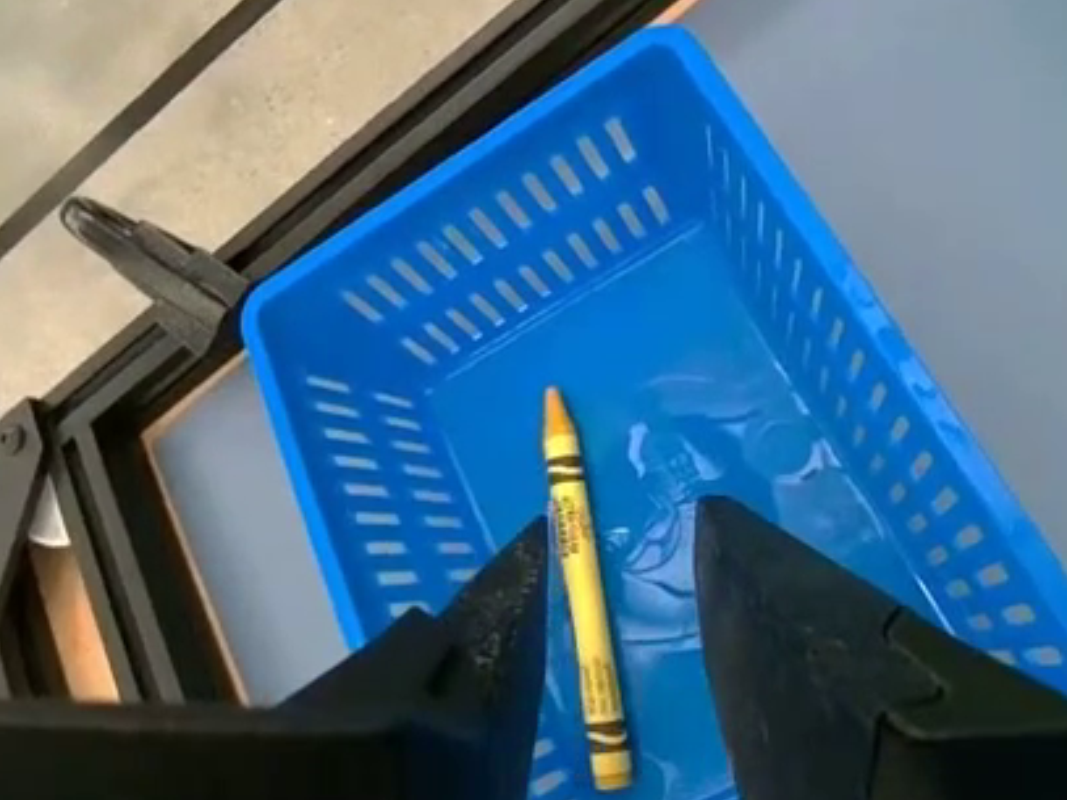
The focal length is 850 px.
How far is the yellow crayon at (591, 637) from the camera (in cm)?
19.3
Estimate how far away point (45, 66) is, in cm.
167.3
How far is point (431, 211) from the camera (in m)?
0.18
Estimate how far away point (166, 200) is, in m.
1.45
